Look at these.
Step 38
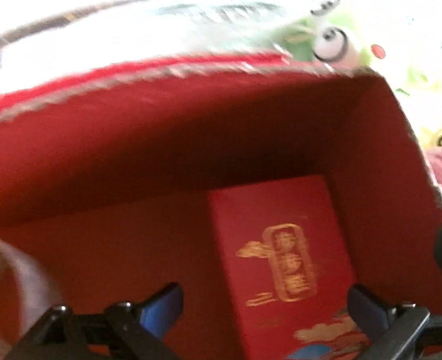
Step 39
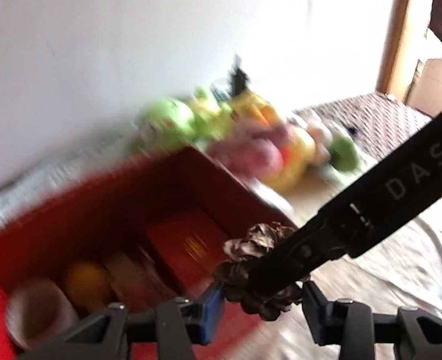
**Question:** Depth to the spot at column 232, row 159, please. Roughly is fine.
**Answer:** 0.42m.

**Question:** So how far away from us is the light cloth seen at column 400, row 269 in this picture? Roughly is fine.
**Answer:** 0.35m.

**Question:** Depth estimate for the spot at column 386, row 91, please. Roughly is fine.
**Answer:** 1.32m.

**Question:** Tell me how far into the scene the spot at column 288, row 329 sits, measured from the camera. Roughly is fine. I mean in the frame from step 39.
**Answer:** 0.29m.

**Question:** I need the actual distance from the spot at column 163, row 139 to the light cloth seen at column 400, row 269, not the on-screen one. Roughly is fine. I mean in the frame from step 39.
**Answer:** 0.45m.

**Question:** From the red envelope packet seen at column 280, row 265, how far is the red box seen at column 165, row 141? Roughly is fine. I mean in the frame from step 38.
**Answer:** 0.10m.

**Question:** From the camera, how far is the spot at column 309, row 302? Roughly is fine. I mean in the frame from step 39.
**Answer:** 0.11m.

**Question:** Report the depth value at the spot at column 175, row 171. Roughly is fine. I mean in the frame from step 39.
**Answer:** 0.37m.

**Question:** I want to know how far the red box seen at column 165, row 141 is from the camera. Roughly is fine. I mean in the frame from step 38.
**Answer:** 0.15m.

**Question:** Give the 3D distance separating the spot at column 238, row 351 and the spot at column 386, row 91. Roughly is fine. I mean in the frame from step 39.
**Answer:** 1.48m.

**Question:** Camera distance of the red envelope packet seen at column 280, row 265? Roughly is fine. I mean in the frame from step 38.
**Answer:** 0.17m.

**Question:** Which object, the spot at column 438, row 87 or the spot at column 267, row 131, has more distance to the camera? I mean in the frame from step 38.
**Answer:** The spot at column 438, row 87.

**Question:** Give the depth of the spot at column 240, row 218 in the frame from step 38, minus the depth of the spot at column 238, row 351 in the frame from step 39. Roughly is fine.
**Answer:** -0.10m.

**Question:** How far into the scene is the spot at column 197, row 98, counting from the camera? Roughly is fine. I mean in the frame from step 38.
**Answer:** 0.13m.

